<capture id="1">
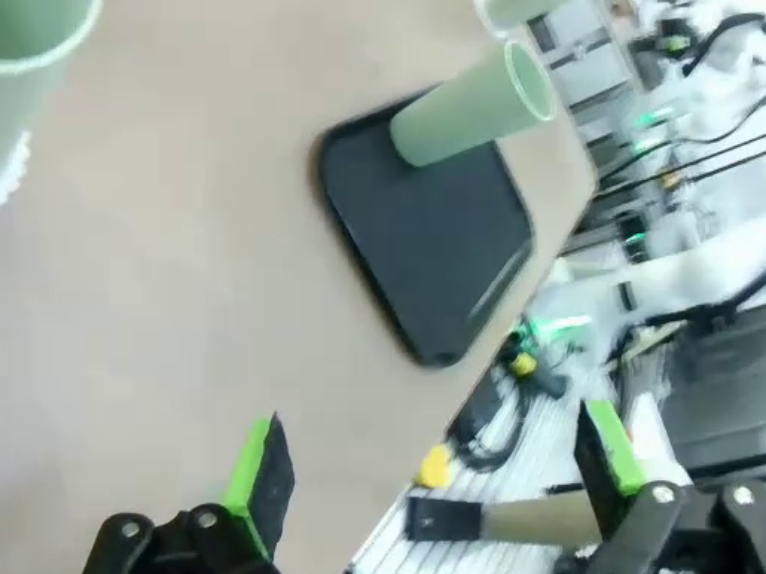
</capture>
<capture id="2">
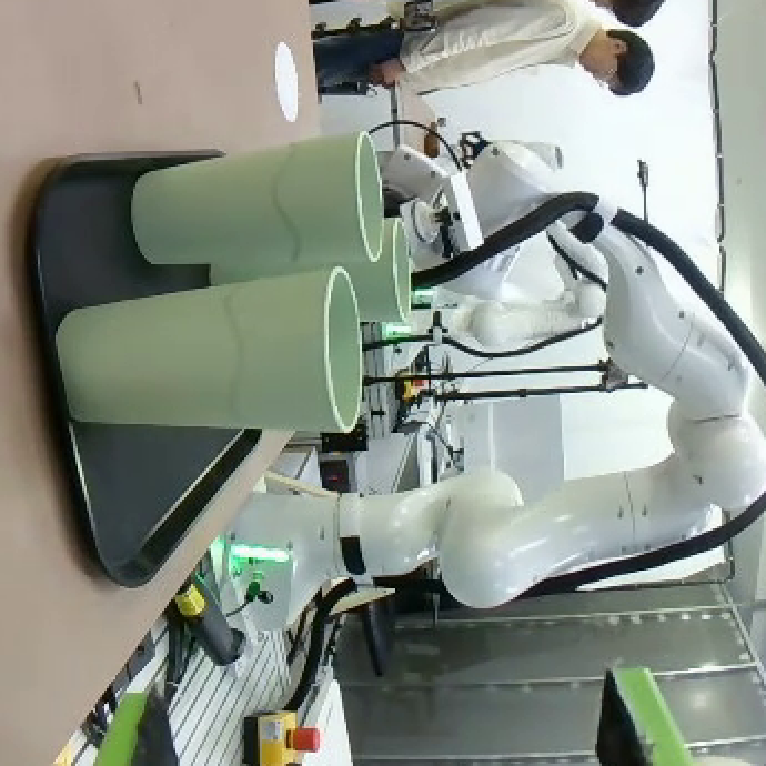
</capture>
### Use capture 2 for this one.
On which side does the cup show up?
left

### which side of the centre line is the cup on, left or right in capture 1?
right

